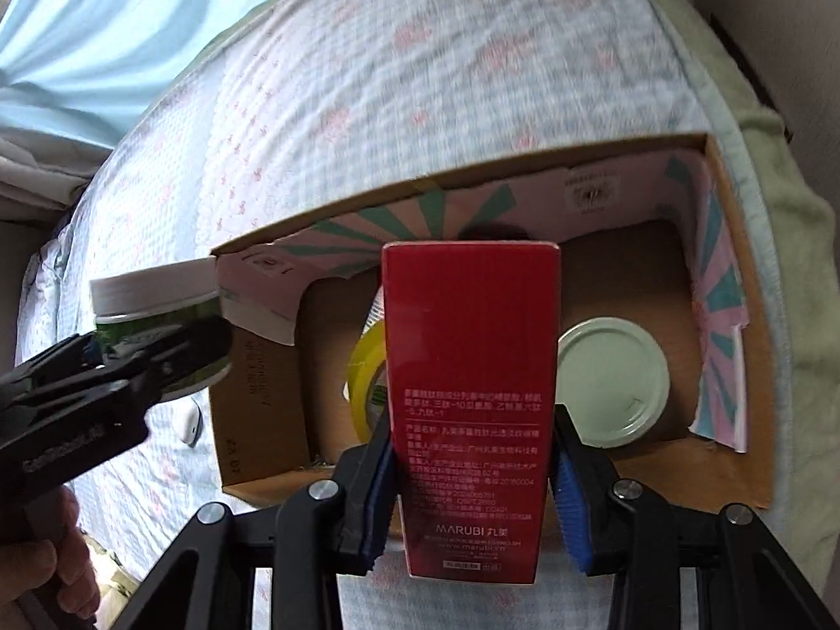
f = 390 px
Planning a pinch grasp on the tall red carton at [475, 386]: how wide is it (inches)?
About 1.5in.
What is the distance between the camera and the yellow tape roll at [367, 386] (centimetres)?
It's about 18.6cm away.
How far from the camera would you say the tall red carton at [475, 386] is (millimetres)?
Approximately 87mm.
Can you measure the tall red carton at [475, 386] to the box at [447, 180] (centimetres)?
About 11.8cm apart.
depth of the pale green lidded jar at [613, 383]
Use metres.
Looks like 0.185m.
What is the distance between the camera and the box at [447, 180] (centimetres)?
Somewhere near 17.3cm.
